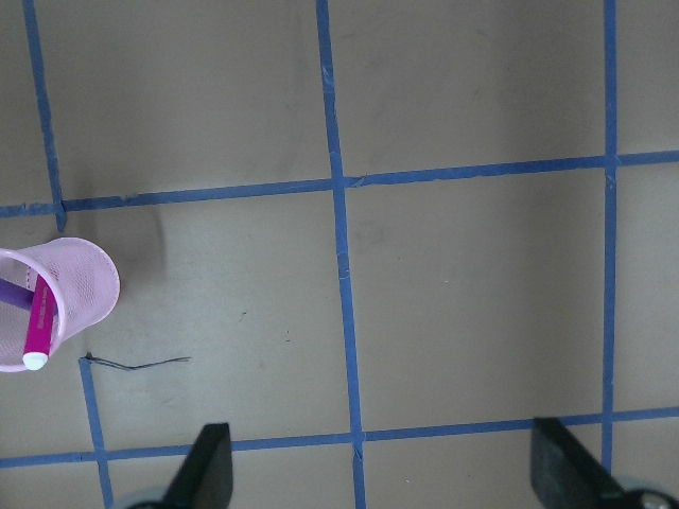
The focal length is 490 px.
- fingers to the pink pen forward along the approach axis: 19 cm
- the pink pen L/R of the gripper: left
